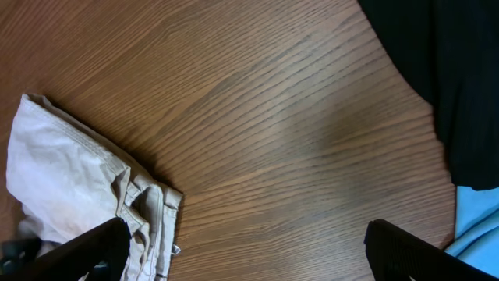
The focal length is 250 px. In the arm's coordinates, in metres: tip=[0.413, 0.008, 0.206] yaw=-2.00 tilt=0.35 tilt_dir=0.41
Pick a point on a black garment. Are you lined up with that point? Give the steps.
Black garment: pixel (437, 33)
Going straight down, the gripper lands at: (296, 135)
Offset right in the image ≈ 0.123 m
Offset up in the image ≈ 0.102 m
Image right, in the arm's axes = (cos(yaw), sin(yaw)) = (cos(-2.00), sin(-2.00)) = (-0.416, -0.909)
Image up, in the arm's axes = (-sin(yaw), cos(yaw)) = (0.909, -0.416)
Move = offset right × image right + offset up × image up = 0.123 × (-0.416, -0.909) + 0.102 × (0.909, -0.416) = (0.042, -0.154) m
New position = tip + move = (0.413, 0.008) + (0.042, -0.154) = (0.455, -0.146) m
Length of the move = √(0.042² + (-0.154)²) = 0.160 m
Lined up (within 0.02 m)? 0.160 ≥ 0.02, so no
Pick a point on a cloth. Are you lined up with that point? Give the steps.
Cloth: pixel (79, 183)
Going straight down, the gripper lands at: (296, 135)
Offset right in the image ≈ -0.276 m
Offset up in the image ≈ -0.071 m
Image right, in the arm's axes = (cos(yaw), sin(yaw)) = (cos(-2.00), sin(-2.00)) = (-0.416, -0.909)
Image up, in the arm's axes = (-sin(yaw), cos(yaw)) = (0.909, -0.416)
Move = offset right × image right + offset up × image up = -0.276 × (-0.416, -0.909) + (-0.071) × (0.909, -0.416) = (0.050, 0.280) m
New position = tip + move = (0.413, 0.008) + (0.050, 0.280) = (0.463, 0.288) m
Length of the move = √(0.050² + 0.280²) = 0.284 m
Lined up (within 0.02 m)? 0.284 ≥ 0.02, so no
